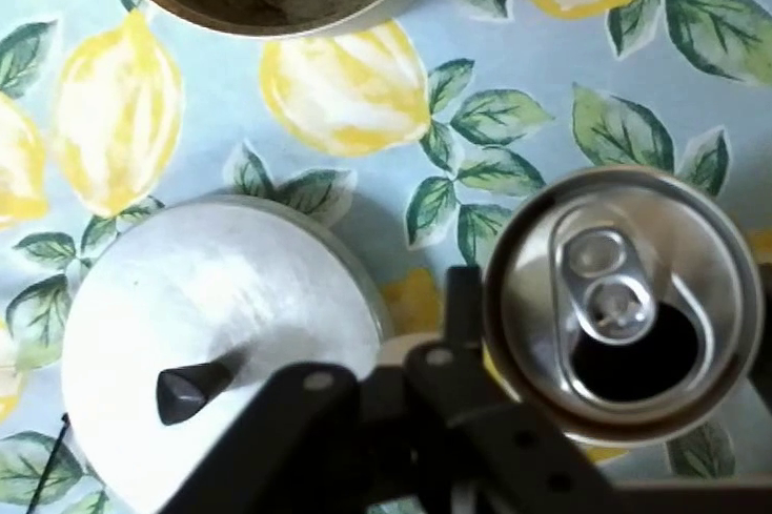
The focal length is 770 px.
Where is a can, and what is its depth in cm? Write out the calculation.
Pixel: (621, 280)
Edge pixels: (508, 222), (735, 385)
Span in pixels = √((735 - 508)² + (385 - 222)²) = 279 px
Physical span ≈ 5.2 cm
Distance = focal length × physical span / span in pixels = 770 × 5.2 / 279 = 14.4 cm
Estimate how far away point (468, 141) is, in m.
0.333
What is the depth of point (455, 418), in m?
0.101
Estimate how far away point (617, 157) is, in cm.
32.5
